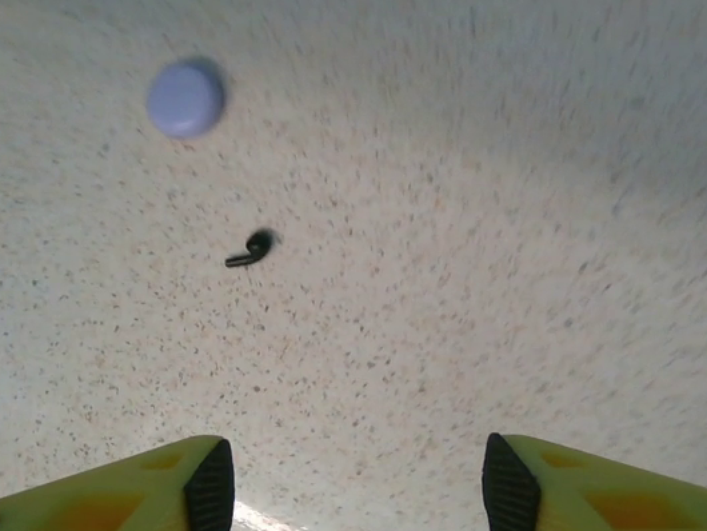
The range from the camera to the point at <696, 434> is 26.3cm.
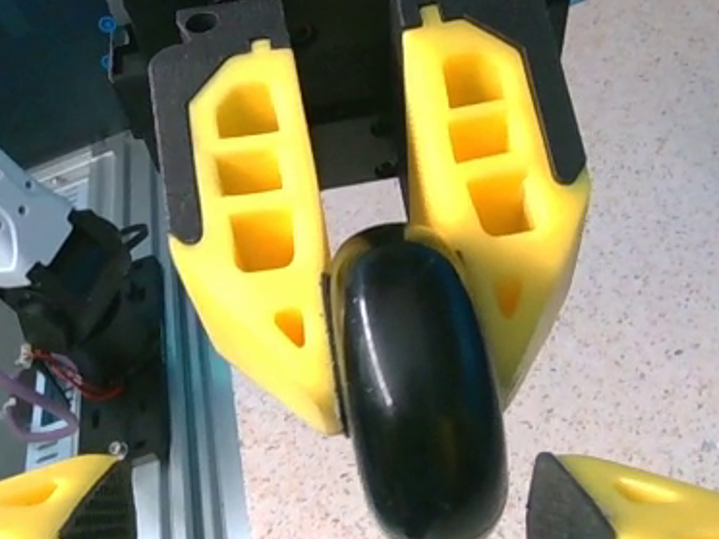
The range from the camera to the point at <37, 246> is 48.4cm.
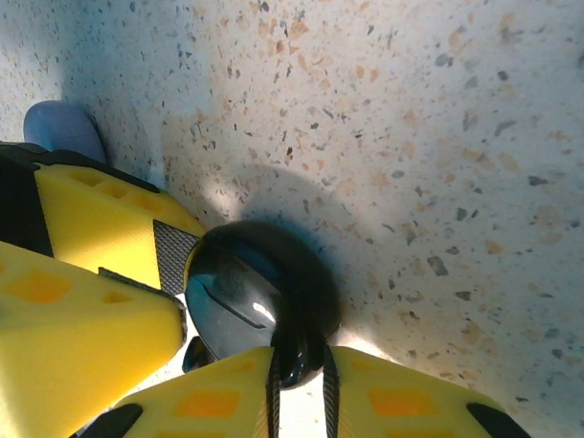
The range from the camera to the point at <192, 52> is 10.9cm.
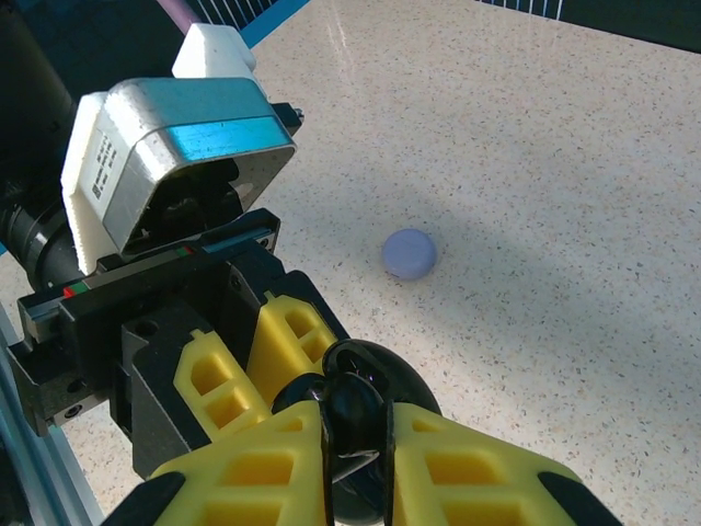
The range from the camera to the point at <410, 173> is 45.4cm.
